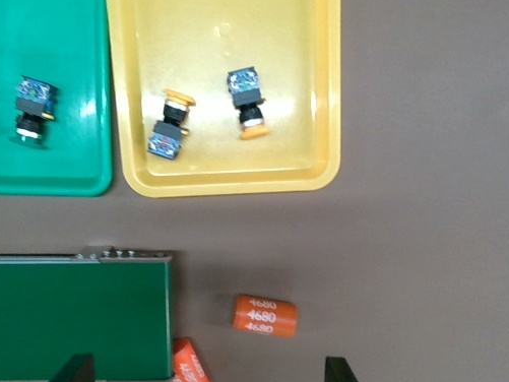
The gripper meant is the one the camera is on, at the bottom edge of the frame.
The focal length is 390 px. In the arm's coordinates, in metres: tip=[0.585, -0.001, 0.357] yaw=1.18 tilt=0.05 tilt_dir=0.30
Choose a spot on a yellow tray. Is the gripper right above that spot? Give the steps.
Yellow tray: at (217, 19)
Spot straight below the gripper: (219, 226)
Error right in the image ≈ 0.003 m
Error up in the image ≈ 0.254 m
Image right, in the arm's axes = (cos(yaw), sin(yaw)) = (cos(1.18), sin(1.18)) = (0.381, 0.925)
Image up, in the arm's axes = (-sin(yaw), cos(yaw)) = (-0.925, 0.381)
Move = error right × image right + error up × image up = 0.003 × (0.381, 0.925) + 0.254 × (-0.925, 0.381) = (-0.234, 0.100) m
New position = tip + move = (0.585, -0.001) + (-0.234, 0.100) = (0.351, 0.099) m
Length of the move = √((-0.234)² + 0.100²) = 0.254 m
Lined up (within 0.02 m)? 0.254 ≥ 0.02, so no
